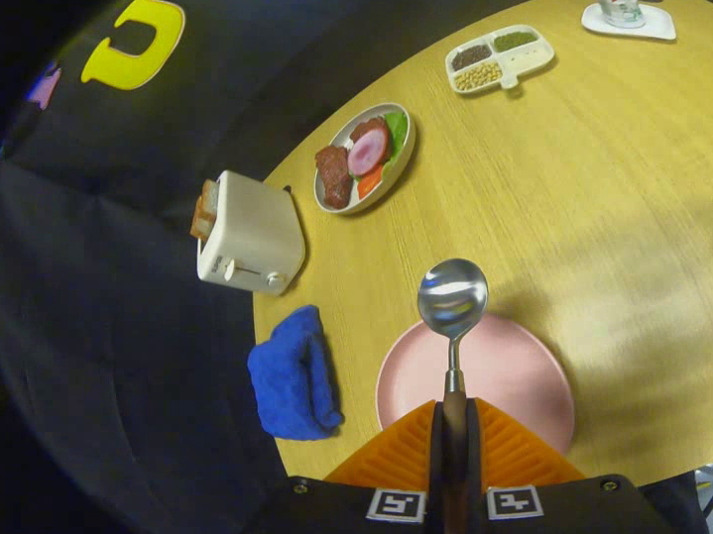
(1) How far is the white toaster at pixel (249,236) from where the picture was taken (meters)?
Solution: 0.468 meters.
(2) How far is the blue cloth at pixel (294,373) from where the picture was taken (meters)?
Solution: 0.383 meters.
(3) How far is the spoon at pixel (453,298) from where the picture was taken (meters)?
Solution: 0.152 meters.
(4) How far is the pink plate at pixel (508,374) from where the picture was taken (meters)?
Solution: 0.240 meters.
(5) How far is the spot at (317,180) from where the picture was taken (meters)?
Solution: 0.534 meters.
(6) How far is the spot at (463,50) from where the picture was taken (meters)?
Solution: 0.423 meters.
